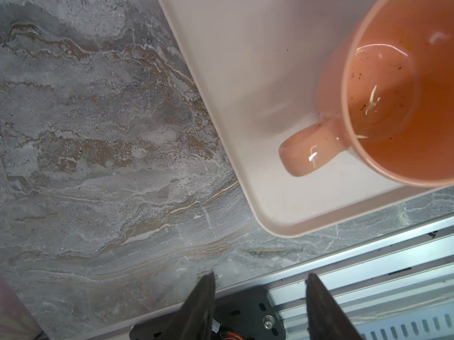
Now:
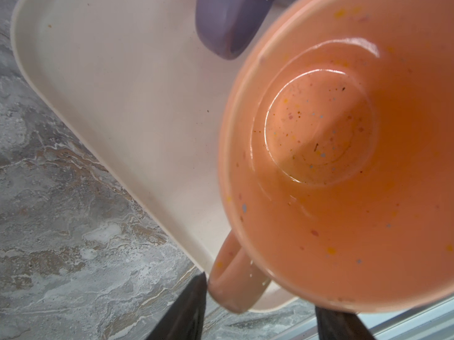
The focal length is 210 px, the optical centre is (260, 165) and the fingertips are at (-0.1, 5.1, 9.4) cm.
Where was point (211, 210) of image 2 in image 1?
[260, 139]
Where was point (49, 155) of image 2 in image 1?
[136, 52]
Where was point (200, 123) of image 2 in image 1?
[277, 60]
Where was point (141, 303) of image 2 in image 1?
[171, 211]
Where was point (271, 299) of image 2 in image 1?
[292, 228]
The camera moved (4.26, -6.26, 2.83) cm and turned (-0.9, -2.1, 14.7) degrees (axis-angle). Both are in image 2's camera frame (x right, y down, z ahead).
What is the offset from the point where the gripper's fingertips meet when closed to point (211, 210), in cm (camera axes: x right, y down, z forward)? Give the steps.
Same point in image 1: (260, 139)
Lens distortion: small
Corrected for the turn = (260, 139) rotated by (0.9, 2.1, -14.7) degrees = (261, 136)
Shift in y = 136 - 210 = -74 px
Pixels from centre = 136 - 165 = -29 px
Depth = (focal length * move down - pixels from centre * move ahead) / shift = (210 * (-6.26) - (-29) * 2.83) / (-74) = (-1314.6 - (-82.07)) / (-74) = -1232.53 / (-74) = 16.7 cm
Right of the camera: about -3.9 cm
Down from the camera: about 3.3 cm
Offset = (right, down, depth) - fingertips = (-3.9, 3.3, 16.7) - (-0.1, 5.1, 9.4) = (-3.8, -1.8, 7.3) cm
If I closed now, would that point be between the fingertips? no
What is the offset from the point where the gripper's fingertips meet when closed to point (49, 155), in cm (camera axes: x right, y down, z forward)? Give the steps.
Same point in image 1: (136, 52)
Lens distortion: small
Corrected for the turn = (136, 52) rotated by (0.9, 2.1, -14.7) degrees = (121, 84)
Shift in x = 121 - 49 = 72 px
Pixels from centre = 121 - 260 = -139 px
Depth = (focal length * move right - pixels from centre * move ahead) / shift = (210 * 4.26 - (-139) * 2.83) / 72 = (894.6 - (-393.37)) / 72 = 1287.97 / 72 = 17.9 cm
Right of the camera = (x - centre x) * depth / focal length = (49 - 260) * 17.9 / 210 = -18.0 cm
Down from the camera = (y - centre y) * depth / focal length = (155 - 165) * 17.9 / 210 = -0.9 cm
Offset = (right, down, depth) - fingertips = (-18.0, -0.9, 17.9) - (-0.1, 5.1, 9.4) = (-17.9, -6.0, 8.5) cm
If I closed now, would that point be between the fingertips? no
